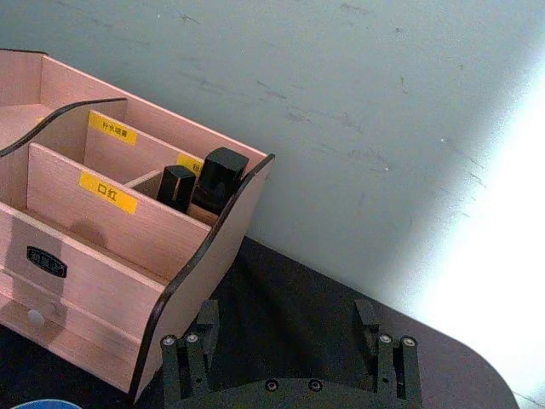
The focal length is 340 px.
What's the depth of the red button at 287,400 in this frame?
The camera can't see the red button from here.

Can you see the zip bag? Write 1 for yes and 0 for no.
0

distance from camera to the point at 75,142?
Approximately 300 mm

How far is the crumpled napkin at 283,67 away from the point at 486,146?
No crumpled napkin in view, so I can't say.

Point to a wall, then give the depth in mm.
510,213, 360 mm

